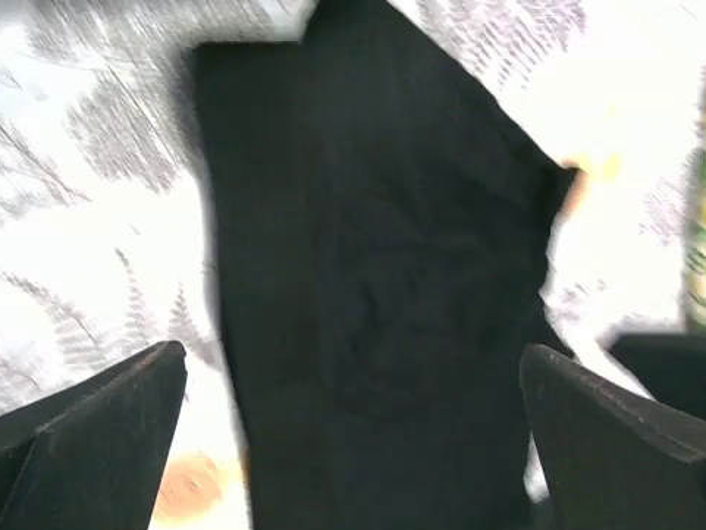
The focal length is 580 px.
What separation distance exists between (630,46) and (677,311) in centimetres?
23.1

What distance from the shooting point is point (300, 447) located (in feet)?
0.943

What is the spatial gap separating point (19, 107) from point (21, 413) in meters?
0.145

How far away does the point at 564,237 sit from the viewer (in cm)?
37.6

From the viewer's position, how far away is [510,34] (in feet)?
1.030

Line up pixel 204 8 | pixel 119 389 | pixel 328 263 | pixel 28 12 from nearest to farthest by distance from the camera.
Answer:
pixel 119 389, pixel 28 12, pixel 204 8, pixel 328 263

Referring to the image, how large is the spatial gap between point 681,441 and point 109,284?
0.677 feet

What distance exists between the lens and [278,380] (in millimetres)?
272

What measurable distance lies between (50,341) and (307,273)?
0.358 feet

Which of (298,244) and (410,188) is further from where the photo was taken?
(410,188)

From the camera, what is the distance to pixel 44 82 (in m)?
0.203

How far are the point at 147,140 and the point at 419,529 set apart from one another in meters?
0.266

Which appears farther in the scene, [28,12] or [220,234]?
[220,234]

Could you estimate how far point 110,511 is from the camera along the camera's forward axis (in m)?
0.106

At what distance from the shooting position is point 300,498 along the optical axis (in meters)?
0.295

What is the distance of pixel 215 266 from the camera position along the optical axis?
25.0cm

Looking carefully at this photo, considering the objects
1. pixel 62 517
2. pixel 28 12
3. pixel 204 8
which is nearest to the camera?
pixel 62 517

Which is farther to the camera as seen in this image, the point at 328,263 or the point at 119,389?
the point at 328,263

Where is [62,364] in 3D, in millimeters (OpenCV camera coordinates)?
(-114, 39, 224)

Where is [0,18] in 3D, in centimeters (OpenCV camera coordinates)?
(-11.7, -8.1, 19.2)

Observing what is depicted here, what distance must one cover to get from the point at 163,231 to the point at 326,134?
8.3 cm

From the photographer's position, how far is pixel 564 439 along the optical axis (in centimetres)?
11.9

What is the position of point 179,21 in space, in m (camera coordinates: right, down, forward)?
(-0.066, -0.093, 0.223)
